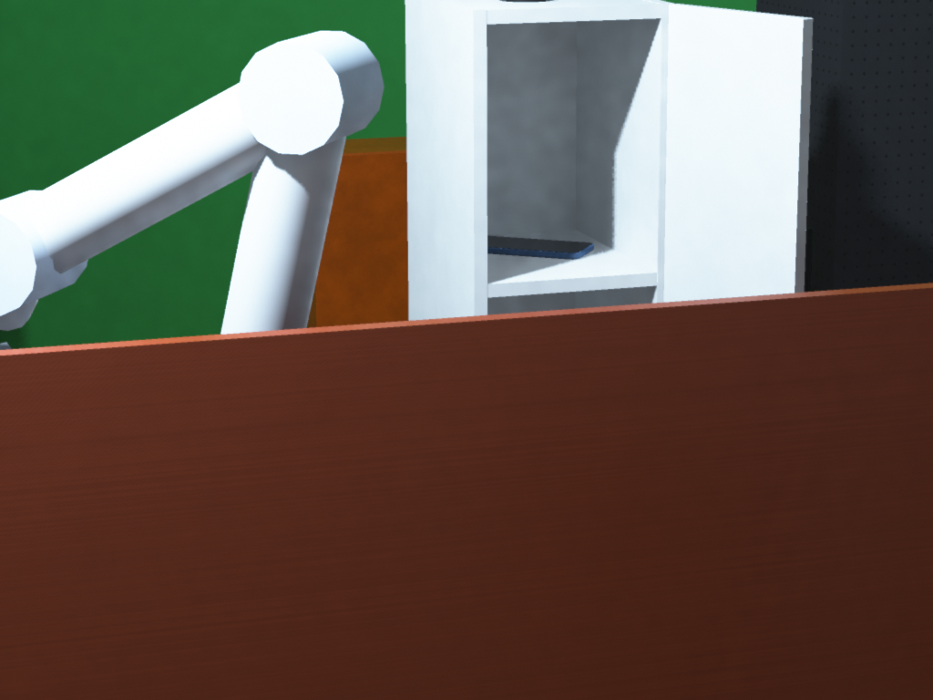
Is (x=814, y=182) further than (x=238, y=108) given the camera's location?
Yes

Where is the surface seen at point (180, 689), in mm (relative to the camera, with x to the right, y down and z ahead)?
(-262, 311, 2005)

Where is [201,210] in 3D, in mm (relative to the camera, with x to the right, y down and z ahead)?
(-664, -351, 5488)

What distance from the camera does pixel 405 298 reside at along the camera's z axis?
14.236 ft

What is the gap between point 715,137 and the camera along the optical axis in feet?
8.007

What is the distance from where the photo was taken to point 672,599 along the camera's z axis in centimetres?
213.0

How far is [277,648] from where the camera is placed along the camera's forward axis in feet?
6.637

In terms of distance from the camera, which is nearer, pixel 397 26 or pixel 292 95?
pixel 292 95

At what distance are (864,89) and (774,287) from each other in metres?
0.885

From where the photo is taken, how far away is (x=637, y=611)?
212.2 cm

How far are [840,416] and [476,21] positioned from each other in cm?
62.1

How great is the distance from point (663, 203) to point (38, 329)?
3.448 m

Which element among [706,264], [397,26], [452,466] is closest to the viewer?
[452,466]

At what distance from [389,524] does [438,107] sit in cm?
70.5

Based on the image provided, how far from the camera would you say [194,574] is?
1.983m

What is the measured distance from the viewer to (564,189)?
2794mm

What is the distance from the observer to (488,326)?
2.010 m

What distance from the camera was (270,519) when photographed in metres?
1.992

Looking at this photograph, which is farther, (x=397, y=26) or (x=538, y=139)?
(x=397, y=26)

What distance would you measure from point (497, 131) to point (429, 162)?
157mm

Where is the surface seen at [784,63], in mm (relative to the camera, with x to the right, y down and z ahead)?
(338, -305, 2332)

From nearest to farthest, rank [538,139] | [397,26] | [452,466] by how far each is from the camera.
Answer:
[452,466] → [538,139] → [397,26]

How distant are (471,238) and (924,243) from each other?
1042 millimetres
